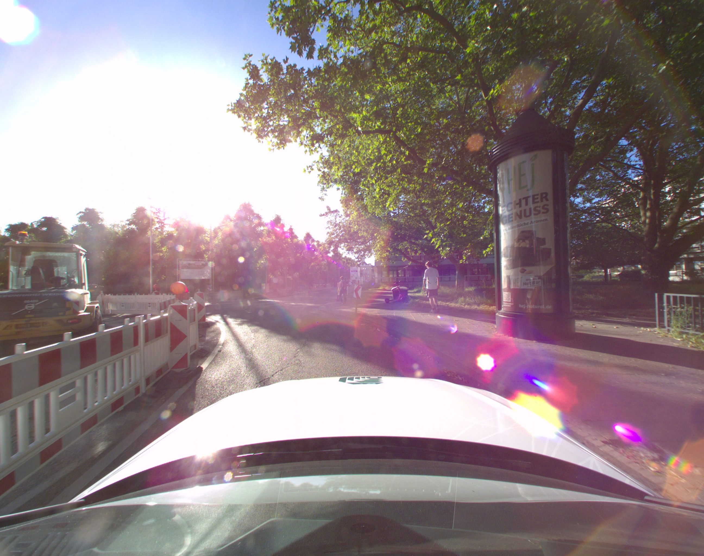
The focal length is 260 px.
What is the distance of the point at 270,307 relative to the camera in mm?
14914

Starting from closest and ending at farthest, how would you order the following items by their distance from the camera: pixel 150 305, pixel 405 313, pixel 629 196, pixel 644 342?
pixel 644 342, pixel 405 313, pixel 150 305, pixel 629 196

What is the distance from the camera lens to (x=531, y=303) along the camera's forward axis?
18.5 ft

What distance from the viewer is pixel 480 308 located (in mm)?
10434

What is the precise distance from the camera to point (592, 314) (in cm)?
884

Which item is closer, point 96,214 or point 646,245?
point 646,245

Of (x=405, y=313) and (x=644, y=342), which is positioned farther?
(x=405, y=313)

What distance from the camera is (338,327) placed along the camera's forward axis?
27.1 feet

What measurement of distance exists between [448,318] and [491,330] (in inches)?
74.8

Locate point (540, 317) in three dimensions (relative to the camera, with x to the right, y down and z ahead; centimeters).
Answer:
(385, 85, 554)

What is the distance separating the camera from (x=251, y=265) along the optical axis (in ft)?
82.9

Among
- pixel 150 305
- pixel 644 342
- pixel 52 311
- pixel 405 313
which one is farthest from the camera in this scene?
pixel 150 305

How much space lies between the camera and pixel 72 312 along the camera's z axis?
20.3 ft

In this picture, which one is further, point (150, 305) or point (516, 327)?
point (150, 305)

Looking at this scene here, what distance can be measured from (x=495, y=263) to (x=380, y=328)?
341 cm

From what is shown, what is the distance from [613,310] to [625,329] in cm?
412

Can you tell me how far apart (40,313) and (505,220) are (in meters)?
10.6

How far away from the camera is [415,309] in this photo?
10.9 meters

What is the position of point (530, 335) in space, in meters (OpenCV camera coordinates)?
(3.67, 1.23, 5.57)

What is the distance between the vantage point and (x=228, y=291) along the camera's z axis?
116 ft

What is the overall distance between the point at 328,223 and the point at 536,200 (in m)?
23.0

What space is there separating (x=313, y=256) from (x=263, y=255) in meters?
19.7

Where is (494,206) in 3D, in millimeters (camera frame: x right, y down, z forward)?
(3307, -1665, 6346)
